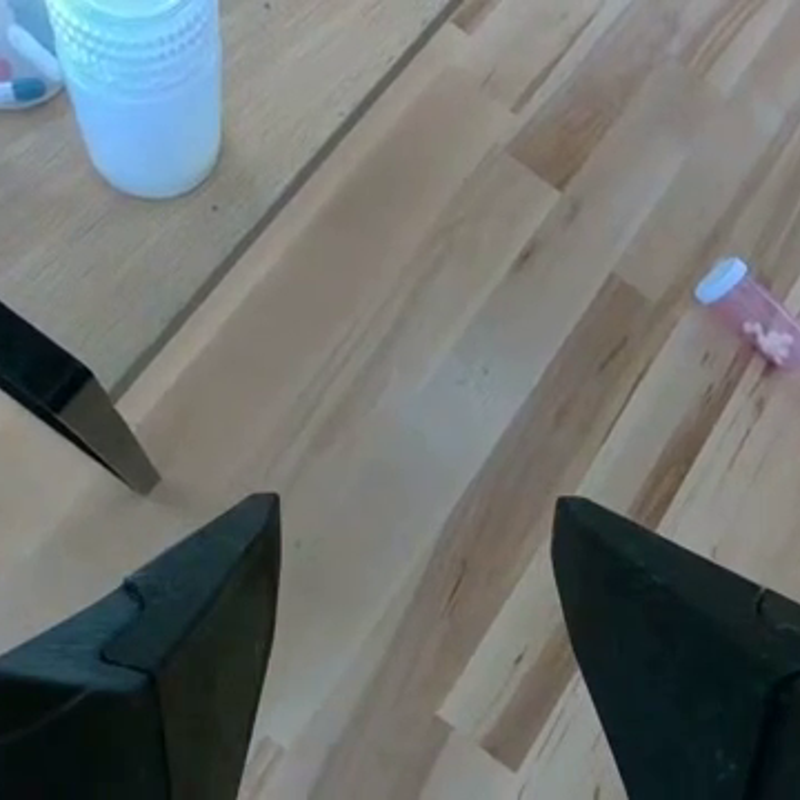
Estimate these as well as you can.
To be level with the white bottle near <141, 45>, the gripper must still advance 1.9 inches.
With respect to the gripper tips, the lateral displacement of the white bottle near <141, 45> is 2.0 inches to the left.
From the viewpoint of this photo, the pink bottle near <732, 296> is 14.5 inches away.
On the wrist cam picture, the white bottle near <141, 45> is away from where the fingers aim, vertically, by 2.9 inches up.
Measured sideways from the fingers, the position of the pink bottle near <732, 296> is 7.0 inches to the right.
